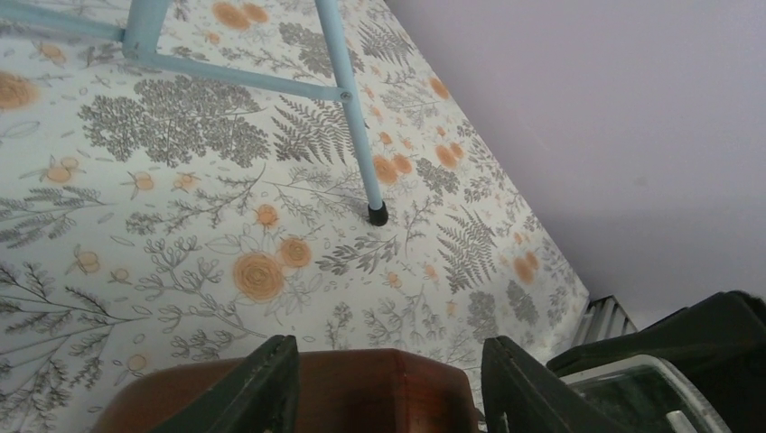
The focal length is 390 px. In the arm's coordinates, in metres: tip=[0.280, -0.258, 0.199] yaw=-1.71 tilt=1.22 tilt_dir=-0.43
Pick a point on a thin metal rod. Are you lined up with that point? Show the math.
Thin metal rod: pixel (60, 23)
Spot straight below the gripper: (392, 356)
Offset right in the picture ~ -0.145 m
Offset up in the picture ~ 0.191 m
Picture right, in the arm's axes = (cos(yaw), sin(yaw)) = (cos(-1.71), sin(-1.71)) = (-0.139, -0.990)
Picture up, in the arm's axes = (-sin(yaw), cos(yaw)) = (0.990, -0.139)
Move = offset right * picture right + offset up * picture up = -0.145 * (-0.139, -0.990) + 0.191 * (0.990, -0.139) = (0.209, 0.117) m
Target = tip + move = (0.280, -0.258) + (0.209, 0.117) = (0.489, -0.141) m
Length of the move = sqrt(0.209**2 + 0.117**2) = 0.240 m
Lined up (within 0.02 m)? 0.240 >= 0.02, so no
